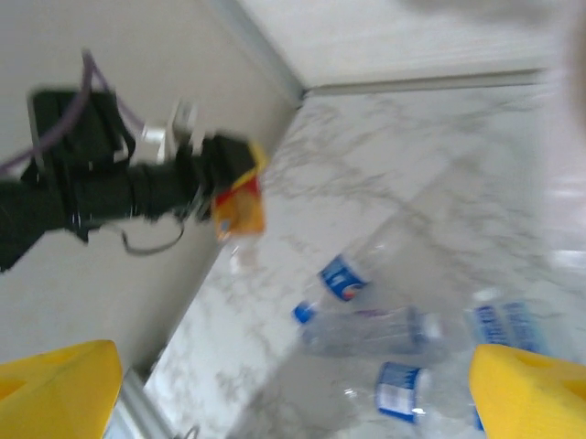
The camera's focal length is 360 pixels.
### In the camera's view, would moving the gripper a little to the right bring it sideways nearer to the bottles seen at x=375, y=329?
yes

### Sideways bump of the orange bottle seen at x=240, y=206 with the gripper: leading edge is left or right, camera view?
left

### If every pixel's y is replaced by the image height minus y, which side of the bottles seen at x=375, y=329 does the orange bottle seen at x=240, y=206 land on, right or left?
left

